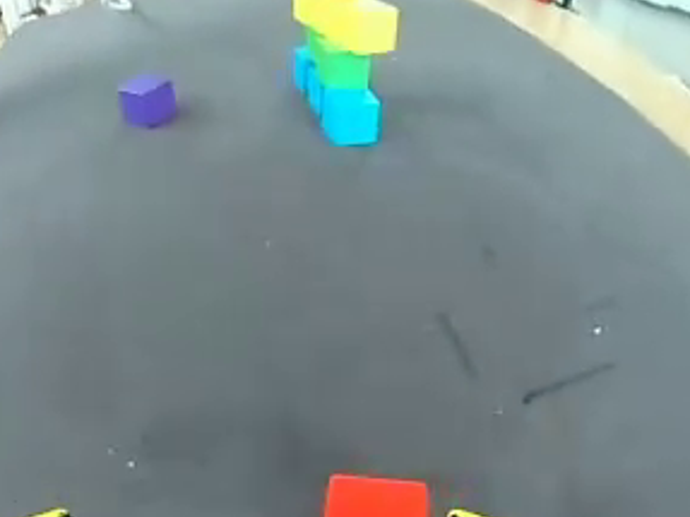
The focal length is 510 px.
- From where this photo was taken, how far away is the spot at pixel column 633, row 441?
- 18.6 centimeters.
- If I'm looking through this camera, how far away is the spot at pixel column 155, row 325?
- 21.7 centimeters.
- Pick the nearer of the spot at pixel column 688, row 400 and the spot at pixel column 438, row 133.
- The spot at pixel column 688, row 400.
